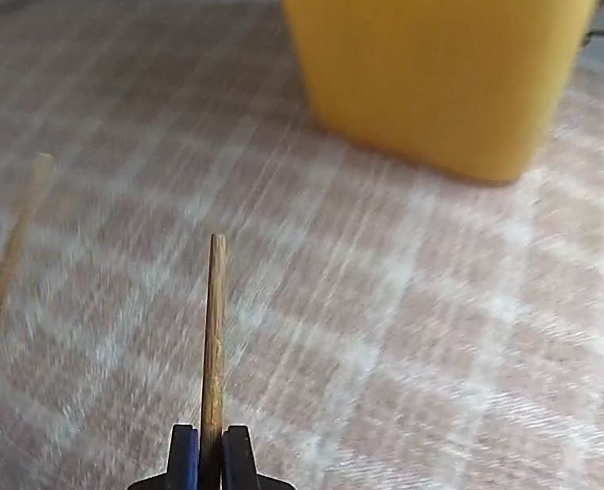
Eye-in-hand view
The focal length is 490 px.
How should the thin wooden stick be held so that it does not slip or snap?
Firmly but gently, without bending it.
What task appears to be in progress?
Picking up wooden sticks.
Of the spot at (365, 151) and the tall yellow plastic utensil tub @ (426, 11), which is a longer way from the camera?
In terms of distance to the camera, between the spot at (365, 151) and the tall yellow plastic utensil tub @ (426, 11) the larger belongs to the spot at (365, 151).
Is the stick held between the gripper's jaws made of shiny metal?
No, the stick held between the jaws appears to be wooden.
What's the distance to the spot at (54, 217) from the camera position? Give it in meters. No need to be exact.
The depth at the spot at (54, 217) is 0.24 m.
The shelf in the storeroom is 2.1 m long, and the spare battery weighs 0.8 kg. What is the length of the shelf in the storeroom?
The shelf in the storeroom is 2.1 m long.
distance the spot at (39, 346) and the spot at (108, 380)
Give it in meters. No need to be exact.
The spot at (39, 346) and the spot at (108, 380) are 0.04 m apart.
